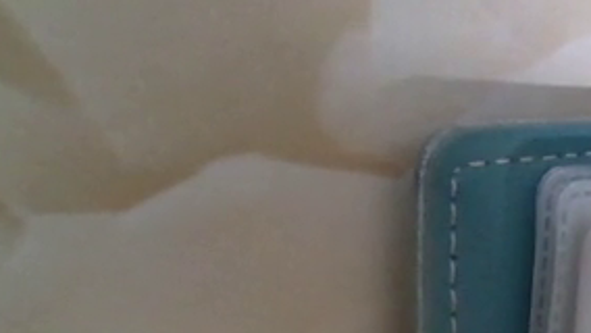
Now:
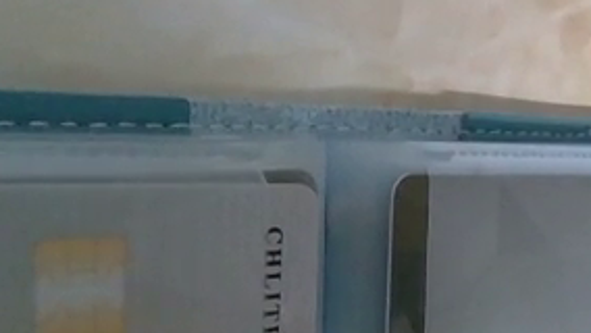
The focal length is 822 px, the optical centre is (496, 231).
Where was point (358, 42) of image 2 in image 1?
out of view
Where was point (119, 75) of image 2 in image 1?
out of view
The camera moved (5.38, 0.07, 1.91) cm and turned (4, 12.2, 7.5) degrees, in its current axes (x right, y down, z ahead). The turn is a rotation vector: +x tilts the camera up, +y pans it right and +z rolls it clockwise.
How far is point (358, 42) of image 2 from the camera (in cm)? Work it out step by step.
Match in image 1: out of view, so can't triangulate
Depth by eye ≈ 11.5 cm
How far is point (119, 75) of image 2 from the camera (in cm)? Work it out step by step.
Match in image 1: out of view, so can't triangulate
Depth by eye ≈ 9.4 cm
